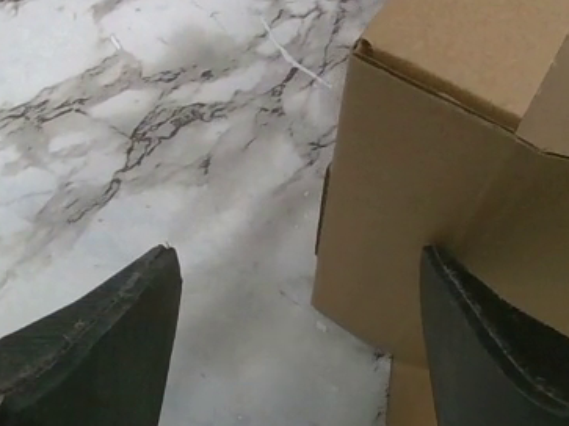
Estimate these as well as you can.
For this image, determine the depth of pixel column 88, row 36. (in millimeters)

Approx. 243 mm

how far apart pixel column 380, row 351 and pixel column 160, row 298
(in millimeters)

Approx. 112 mm

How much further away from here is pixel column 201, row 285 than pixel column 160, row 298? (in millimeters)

Approx. 89 mm

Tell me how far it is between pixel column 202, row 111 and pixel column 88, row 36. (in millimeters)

Approx. 49 mm

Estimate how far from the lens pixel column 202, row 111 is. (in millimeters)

Approx. 243 mm

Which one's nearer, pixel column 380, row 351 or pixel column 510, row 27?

Pixel column 510, row 27

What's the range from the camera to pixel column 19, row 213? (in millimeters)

Approx. 217 mm

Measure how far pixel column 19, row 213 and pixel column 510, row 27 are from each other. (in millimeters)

Approx. 163 mm

